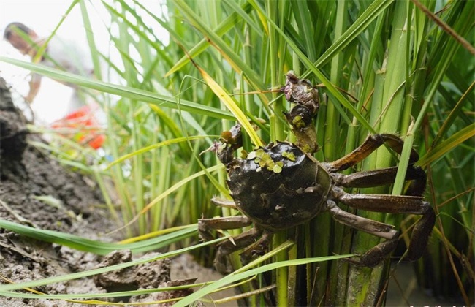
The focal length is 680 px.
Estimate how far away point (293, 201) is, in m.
0.434
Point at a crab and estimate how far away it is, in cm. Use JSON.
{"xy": [312, 188], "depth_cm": 43.3}
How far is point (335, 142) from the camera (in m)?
0.445
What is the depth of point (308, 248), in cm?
44.5
